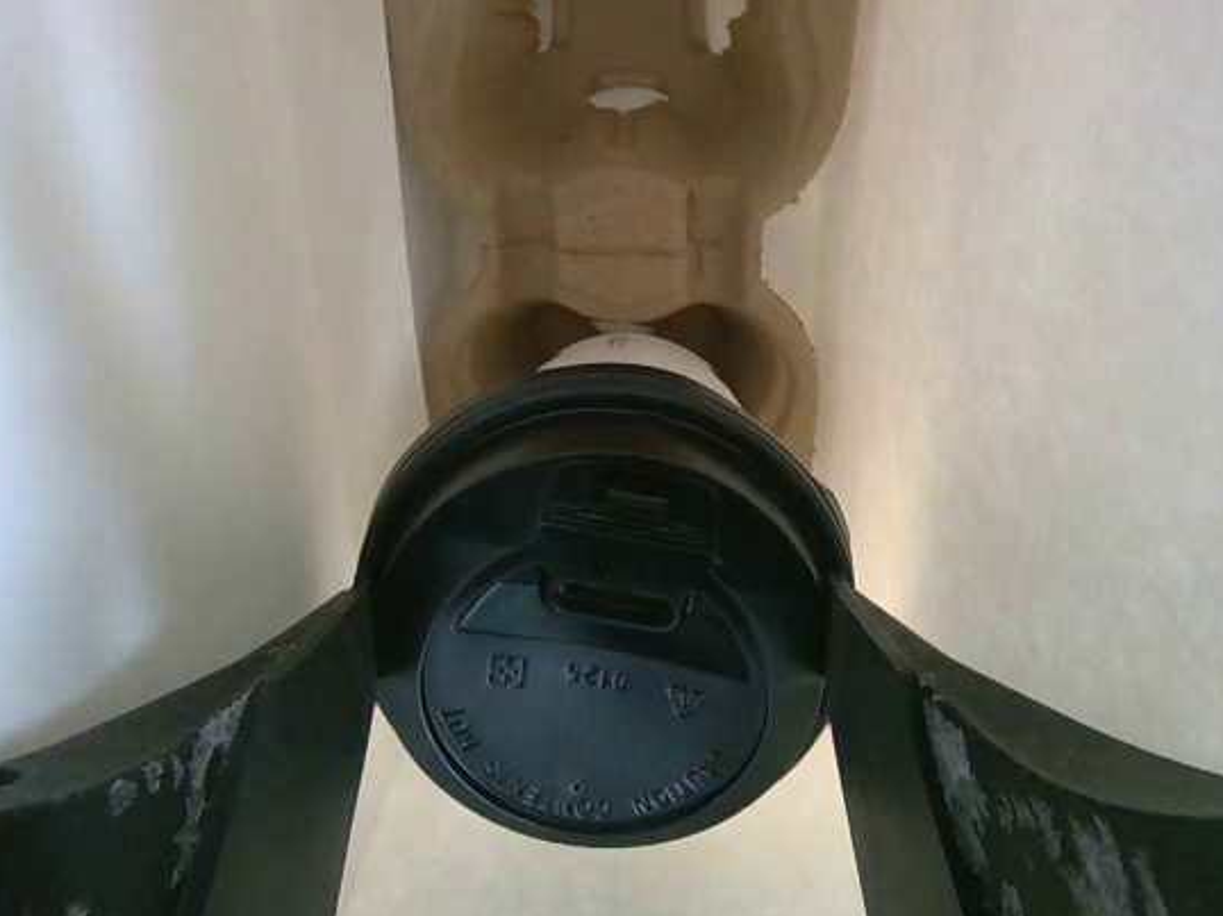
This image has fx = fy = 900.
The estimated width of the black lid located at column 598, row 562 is 7.6 centimeters.
